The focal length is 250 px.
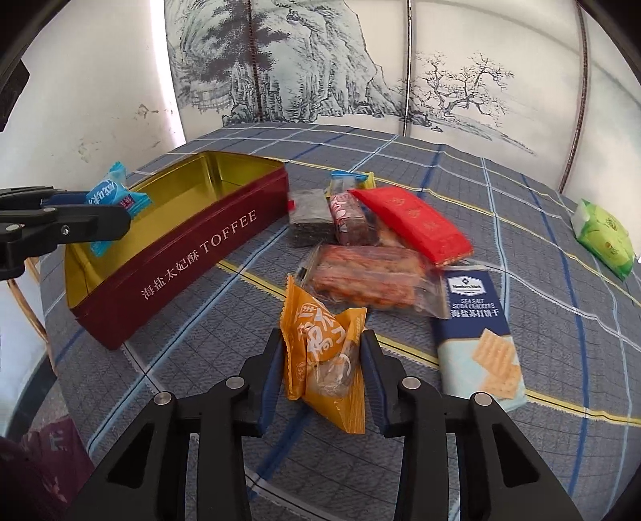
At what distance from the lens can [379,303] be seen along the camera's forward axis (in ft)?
0.503

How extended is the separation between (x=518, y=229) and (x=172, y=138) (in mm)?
1361

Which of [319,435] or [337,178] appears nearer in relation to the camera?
[319,435]

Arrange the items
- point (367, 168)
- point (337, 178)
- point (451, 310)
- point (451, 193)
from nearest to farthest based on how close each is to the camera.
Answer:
point (451, 310) < point (337, 178) < point (451, 193) < point (367, 168)

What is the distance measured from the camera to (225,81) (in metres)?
0.661

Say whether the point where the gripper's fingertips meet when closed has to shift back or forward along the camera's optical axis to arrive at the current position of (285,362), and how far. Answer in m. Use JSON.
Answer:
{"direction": "back", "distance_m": 0.025}

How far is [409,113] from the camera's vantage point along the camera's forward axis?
0.553m

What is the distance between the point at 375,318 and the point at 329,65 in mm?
734

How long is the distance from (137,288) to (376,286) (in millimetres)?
169

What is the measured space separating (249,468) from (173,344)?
0.100 m

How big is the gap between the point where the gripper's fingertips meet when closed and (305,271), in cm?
6.5

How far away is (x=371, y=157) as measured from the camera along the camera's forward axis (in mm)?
375

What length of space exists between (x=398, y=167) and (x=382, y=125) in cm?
38.0

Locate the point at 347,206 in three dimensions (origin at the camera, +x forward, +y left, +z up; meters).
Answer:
(0.199, -0.021, 0.054)

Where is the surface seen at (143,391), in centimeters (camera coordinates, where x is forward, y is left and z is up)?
(11.9, 11.9, -8.0)

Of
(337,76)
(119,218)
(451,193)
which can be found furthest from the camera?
(337,76)

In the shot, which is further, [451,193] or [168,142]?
[168,142]

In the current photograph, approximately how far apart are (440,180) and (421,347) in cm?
27.3

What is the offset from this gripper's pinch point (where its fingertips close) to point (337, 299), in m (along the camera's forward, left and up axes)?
(0.036, -0.009, 0.018)

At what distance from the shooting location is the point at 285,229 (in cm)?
23.4

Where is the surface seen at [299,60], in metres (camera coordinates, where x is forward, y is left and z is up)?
(0.544, 0.069, 0.645)

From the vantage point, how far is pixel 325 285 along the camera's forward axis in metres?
0.164

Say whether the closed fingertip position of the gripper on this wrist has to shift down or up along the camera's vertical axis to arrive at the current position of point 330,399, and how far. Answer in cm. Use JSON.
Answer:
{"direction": "down", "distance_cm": 1.9}

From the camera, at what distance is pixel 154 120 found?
0.799 meters

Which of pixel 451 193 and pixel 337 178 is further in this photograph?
pixel 451 193

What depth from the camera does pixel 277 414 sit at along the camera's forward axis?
116mm

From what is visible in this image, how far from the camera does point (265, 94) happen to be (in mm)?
665
